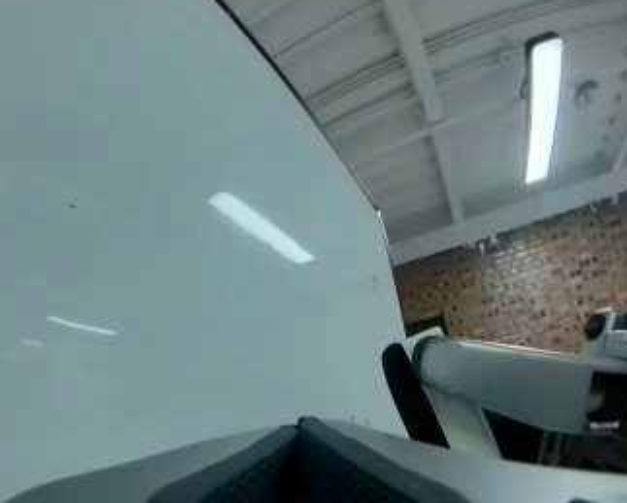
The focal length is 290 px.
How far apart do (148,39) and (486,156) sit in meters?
2.366

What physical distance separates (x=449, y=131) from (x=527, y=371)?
6.778 ft

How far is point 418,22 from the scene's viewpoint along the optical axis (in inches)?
49.24

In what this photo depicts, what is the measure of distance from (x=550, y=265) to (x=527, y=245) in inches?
9.65

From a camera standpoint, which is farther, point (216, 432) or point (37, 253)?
point (216, 432)

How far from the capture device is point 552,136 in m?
1.433

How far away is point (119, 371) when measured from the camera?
93mm

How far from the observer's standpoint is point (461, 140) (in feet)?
6.169

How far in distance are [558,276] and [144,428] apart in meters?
2.721

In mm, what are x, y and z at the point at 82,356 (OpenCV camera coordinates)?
(-83, 36, 83)

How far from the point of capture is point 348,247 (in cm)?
40.7

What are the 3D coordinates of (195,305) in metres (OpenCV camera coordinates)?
(-0.060, 0.027, 0.141)

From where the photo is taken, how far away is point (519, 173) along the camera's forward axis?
2.146 metres

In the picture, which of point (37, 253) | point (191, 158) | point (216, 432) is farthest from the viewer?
point (191, 158)

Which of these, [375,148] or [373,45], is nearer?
[373,45]

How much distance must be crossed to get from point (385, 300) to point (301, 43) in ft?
4.626

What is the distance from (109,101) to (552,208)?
2.964m

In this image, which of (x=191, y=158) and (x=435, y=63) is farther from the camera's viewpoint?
(x=435, y=63)

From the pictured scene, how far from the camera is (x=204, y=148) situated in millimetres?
190

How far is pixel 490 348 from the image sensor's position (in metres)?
0.113

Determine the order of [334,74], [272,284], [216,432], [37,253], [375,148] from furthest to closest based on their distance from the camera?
[375,148] → [334,74] → [272,284] → [216,432] → [37,253]

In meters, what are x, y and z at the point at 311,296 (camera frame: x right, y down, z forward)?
(-0.002, 0.040, 0.262)

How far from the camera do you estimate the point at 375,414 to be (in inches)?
12.31
